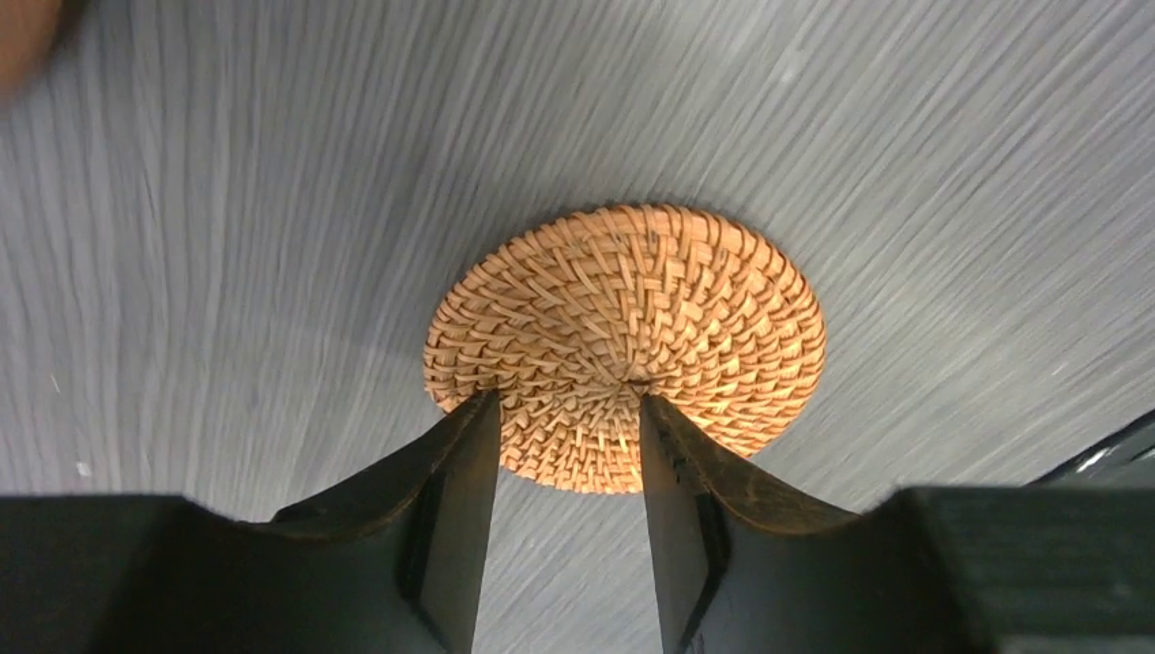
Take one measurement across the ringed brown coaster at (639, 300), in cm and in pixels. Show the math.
Real size ≈ 9.5 cm
Edge pixels: (439, 405), (809, 288)
Size in the image = √((809 − 439)² + (405 − 288)²) = 388 px
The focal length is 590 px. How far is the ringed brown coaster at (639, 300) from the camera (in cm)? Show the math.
Distance from the camera = focal length × real size / size in the image = 590 × 9.5 / 388 = 14.4 cm
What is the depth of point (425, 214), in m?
0.122
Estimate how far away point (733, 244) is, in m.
0.126
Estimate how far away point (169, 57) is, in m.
0.098
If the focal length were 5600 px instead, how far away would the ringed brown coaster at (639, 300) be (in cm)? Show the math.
Distance from the camera = focal length × real size / size in the image = 5600 × 9.5 / 388 = 137.1 cm
